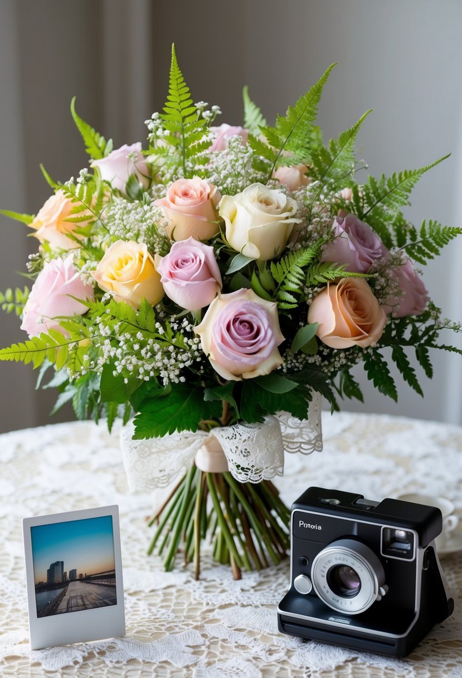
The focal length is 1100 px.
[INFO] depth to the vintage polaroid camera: 808 mm
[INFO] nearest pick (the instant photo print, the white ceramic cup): The instant photo print
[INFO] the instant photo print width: 71 mm
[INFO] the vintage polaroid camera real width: 123 mm
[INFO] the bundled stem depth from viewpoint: 948 mm
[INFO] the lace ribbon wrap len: 166 mm
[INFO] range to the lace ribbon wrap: 882 mm
